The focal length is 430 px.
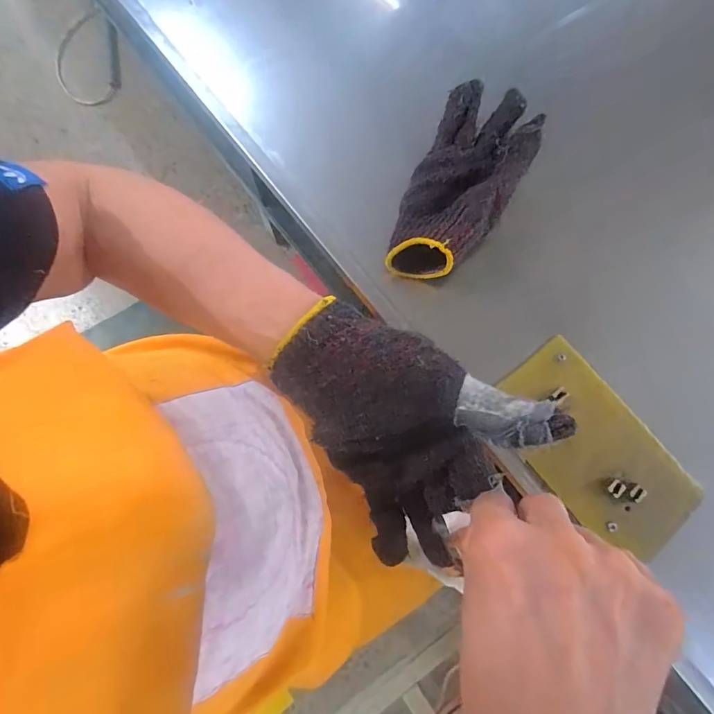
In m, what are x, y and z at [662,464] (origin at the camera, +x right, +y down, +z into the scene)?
(0.250, 0.088, 0.352)

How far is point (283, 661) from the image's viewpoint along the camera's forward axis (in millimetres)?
382

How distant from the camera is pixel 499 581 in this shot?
150 millimetres

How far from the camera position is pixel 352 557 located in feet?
1.40

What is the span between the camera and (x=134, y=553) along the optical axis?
200 mm

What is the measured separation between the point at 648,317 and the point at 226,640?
775mm

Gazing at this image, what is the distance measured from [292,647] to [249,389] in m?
0.23

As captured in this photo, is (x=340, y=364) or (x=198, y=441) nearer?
(x=340, y=364)

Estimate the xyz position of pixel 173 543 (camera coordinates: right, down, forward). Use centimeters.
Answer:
(-9.2, 9.3, 21.5)

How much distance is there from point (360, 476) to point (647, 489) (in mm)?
261

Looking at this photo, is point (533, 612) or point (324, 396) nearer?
point (533, 612)

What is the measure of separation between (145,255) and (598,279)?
729 millimetres

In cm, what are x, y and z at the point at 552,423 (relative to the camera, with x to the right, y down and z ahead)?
(8.4, 2.9, 18.4)

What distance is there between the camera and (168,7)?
2.747 ft

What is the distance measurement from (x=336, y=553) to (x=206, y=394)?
0.21m

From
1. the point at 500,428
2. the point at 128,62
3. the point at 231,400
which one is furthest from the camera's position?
the point at 128,62

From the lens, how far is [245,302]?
0.783 ft

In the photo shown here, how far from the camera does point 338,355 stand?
0.21m

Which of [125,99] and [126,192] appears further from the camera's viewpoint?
[125,99]

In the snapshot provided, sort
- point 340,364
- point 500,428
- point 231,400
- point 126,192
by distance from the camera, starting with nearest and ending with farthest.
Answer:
1. point 500,428
2. point 340,364
3. point 126,192
4. point 231,400

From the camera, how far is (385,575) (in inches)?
17.38

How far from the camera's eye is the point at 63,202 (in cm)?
24.1

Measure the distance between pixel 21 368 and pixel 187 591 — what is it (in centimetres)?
13.2
